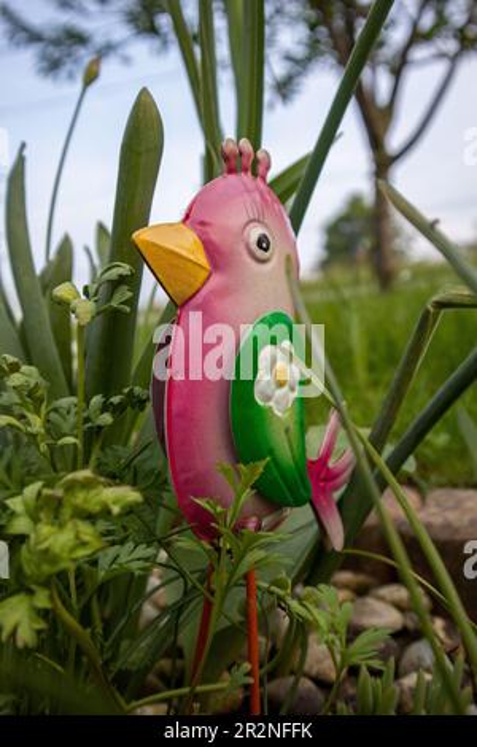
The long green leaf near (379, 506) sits 436mm from the camera.
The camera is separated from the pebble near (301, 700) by 638mm.
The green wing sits 511mm from the camera.
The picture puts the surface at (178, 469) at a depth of 508mm.
